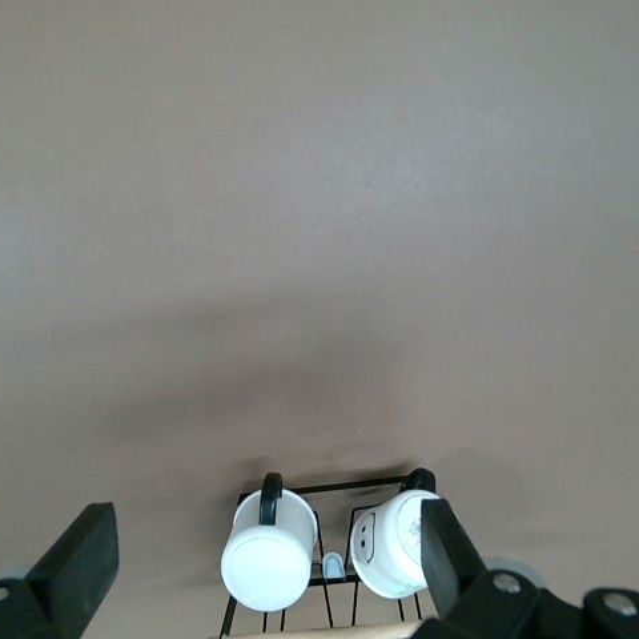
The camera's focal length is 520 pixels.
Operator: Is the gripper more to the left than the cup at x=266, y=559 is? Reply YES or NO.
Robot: NO
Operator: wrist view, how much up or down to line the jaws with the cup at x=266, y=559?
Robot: Down 204 mm
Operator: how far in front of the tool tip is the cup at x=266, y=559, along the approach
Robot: 304 mm
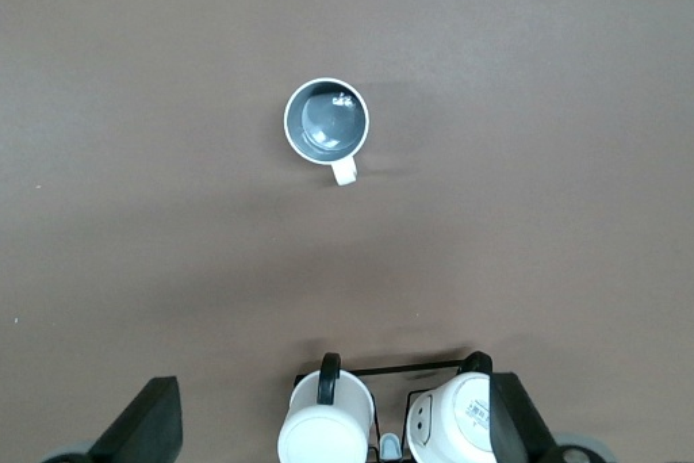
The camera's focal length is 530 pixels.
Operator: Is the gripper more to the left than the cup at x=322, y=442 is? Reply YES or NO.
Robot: NO
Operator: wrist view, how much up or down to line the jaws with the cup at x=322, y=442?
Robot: Down 216 mm
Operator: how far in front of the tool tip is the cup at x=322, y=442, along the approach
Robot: 312 mm
